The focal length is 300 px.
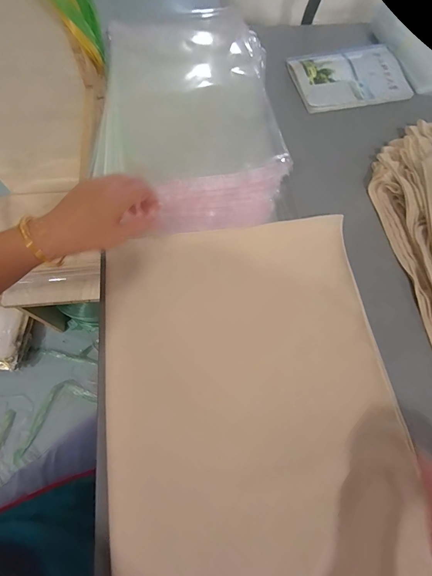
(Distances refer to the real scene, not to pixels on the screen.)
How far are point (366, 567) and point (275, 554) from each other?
0.09 metres

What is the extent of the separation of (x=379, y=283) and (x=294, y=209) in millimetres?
189

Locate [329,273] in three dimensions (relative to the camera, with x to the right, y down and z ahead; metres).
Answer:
(0.164, -0.021, 0.432)

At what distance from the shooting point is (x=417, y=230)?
44.0 centimetres

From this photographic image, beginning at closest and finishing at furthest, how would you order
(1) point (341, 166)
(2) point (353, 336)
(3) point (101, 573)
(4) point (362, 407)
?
(3) point (101, 573)
(4) point (362, 407)
(2) point (353, 336)
(1) point (341, 166)

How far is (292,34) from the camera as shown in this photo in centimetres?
63.7

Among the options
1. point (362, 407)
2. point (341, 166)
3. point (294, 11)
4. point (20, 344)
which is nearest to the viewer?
point (362, 407)

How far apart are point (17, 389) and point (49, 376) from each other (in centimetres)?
10.0

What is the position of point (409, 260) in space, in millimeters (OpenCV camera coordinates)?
(285, -41, 440)

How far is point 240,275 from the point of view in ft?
1.40

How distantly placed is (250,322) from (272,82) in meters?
0.46

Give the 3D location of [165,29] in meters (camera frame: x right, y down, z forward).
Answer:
(-0.104, -0.535, 0.619)

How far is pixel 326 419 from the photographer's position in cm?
36.1

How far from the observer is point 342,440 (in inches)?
13.68

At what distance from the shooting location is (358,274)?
0.53 meters

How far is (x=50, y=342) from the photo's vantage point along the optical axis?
1052 millimetres

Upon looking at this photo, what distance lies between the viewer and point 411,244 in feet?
1.45

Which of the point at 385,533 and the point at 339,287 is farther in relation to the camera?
the point at 339,287

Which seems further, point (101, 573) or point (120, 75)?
point (120, 75)

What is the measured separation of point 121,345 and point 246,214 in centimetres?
25.9

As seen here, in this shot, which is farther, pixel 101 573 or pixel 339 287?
pixel 339 287

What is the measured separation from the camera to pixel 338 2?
809mm

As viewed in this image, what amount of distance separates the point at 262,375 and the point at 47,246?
0.30 m
